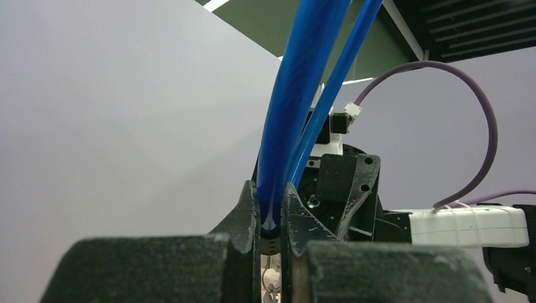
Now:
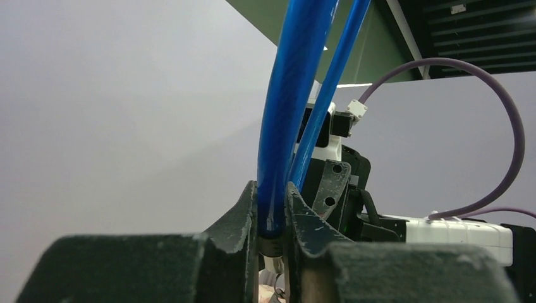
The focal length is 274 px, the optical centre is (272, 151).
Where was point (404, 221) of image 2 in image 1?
[407, 214]
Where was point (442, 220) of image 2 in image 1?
[449, 208]
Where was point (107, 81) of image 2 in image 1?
[108, 106]
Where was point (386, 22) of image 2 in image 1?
[379, 15]
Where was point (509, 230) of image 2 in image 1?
[521, 211]
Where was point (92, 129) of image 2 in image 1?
[98, 153]
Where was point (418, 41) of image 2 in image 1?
[413, 31]
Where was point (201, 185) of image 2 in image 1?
[210, 198]
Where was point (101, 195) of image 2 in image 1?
[113, 217]
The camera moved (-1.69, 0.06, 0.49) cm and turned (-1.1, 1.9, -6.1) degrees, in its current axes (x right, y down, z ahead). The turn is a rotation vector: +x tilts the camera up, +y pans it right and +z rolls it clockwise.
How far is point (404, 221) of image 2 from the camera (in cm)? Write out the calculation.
Match in image 1: (407, 214)
Lens distortion: small
Without the rotation = (407, 214) rotated by (1.1, -1.9, 6.1) degrees = (388, 221)
Parallax in x = 388 − 404 = -16 px
Pixels from centre = 388 − 272 = 116 px
Depth = (focal length × move right − pixels from centre × move ahead) ÷ parallax = (274 × (-1.69) − 116 × 0.49) ÷ (-16) = (-463.06 − 56.84) ÷ (-16) = -519.9 ÷ (-16) = 32.5 cm
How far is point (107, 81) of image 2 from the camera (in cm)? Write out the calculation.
Match in image 1: (108, 106)
Lens distortion: small
Without the rotation = (108, 106) rotated by (1.1, -1.9, 6.1) degrees = (101, 81)
Parallax in x = 101 − 107 = -6 px, too small to triangulate
Depth by eye ≈ 64.2 cm
